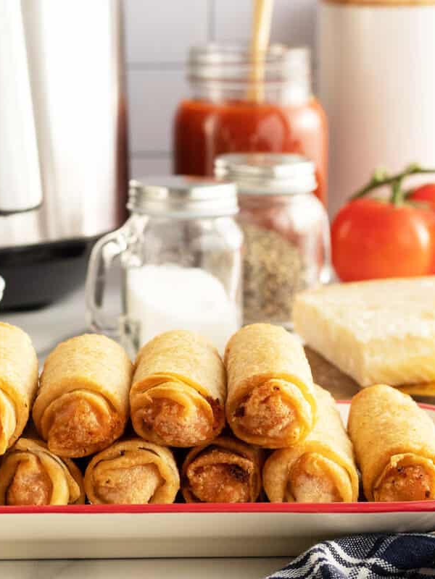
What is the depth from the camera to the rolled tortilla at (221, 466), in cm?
83.7
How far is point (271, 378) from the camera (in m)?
0.832
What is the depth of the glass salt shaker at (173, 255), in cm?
108.6
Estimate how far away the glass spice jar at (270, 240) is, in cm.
113.9
